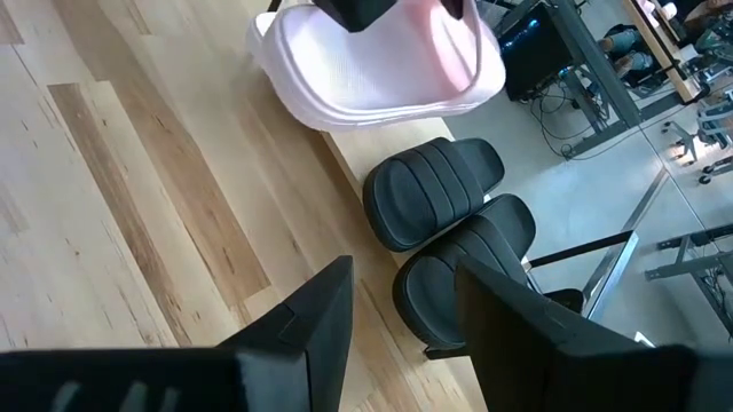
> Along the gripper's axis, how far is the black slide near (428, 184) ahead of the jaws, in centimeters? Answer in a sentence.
Moving straight along its axis, the tool tip reaches the level of the black slide near (428, 184) after 25.9 centimeters.
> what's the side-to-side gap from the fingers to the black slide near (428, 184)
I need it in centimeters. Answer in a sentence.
The lateral move that lines the hand up with the black slide near (428, 184) is 4.4 centimeters right.
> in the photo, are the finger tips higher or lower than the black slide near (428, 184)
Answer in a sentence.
The finger tips are lower in the photo.
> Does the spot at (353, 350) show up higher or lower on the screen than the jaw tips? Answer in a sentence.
In the picture, the spot at (353, 350) appears lower than the jaw tips.
